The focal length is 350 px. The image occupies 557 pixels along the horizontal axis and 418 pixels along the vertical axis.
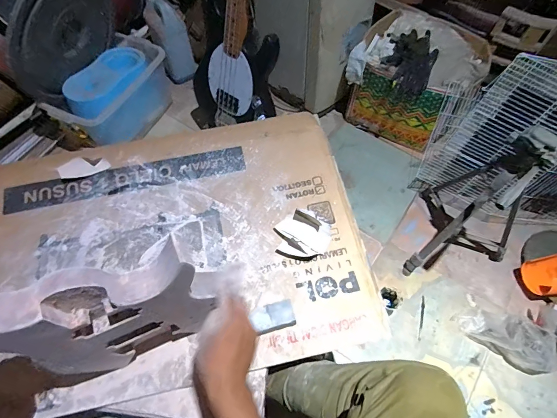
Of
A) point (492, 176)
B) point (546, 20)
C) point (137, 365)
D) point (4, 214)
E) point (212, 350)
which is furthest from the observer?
point (546, 20)

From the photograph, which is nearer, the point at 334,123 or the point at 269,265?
the point at 269,265

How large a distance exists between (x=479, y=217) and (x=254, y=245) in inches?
35.22

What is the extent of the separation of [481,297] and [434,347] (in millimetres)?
229

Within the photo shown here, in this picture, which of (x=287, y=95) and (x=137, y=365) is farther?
(x=287, y=95)

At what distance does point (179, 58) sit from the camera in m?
1.370

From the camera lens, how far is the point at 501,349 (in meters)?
0.980

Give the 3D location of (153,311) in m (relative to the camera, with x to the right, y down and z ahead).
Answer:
(-0.163, 0.134, 0.462)

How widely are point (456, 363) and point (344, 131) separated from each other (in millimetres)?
886

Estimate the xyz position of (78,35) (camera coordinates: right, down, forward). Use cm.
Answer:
(-67.0, -58.2, 119.2)

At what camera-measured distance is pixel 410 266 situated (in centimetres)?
108.5

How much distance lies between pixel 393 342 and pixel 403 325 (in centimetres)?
5.7

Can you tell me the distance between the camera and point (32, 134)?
135.9 cm

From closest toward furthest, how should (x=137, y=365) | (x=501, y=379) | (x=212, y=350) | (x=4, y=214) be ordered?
(x=212, y=350), (x=137, y=365), (x=4, y=214), (x=501, y=379)

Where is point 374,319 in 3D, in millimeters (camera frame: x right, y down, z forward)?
(172, 198, 629)

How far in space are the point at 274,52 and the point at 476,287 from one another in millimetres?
941

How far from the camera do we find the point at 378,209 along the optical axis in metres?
1.249

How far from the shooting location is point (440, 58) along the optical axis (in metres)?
1.132

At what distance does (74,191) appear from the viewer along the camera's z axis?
2.467 feet

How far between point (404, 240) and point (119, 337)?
93.4cm

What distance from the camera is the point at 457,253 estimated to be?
3.828ft

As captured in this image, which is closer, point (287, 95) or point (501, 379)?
point (501, 379)

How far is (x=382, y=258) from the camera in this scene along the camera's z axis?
115.9 cm
